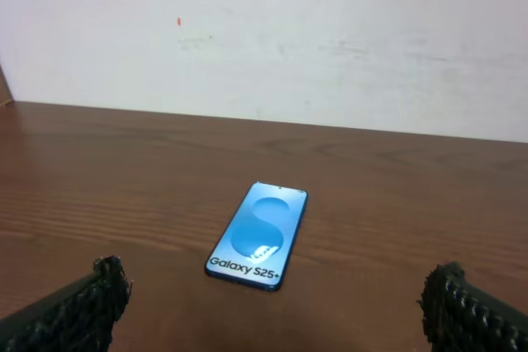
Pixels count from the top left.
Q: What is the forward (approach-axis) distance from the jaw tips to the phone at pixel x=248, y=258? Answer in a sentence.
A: The approach depth from the fingertips to the phone at pixel x=248, y=258 is about 0.169 meters.
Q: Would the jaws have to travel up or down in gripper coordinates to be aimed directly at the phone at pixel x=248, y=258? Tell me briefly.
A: It's down in the gripper's frame.
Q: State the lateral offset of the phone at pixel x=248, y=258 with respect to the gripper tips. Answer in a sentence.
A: The lateral offset of the phone at pixel x=248, y=258 from the gripper fingertips is 0.024 meters to the left.
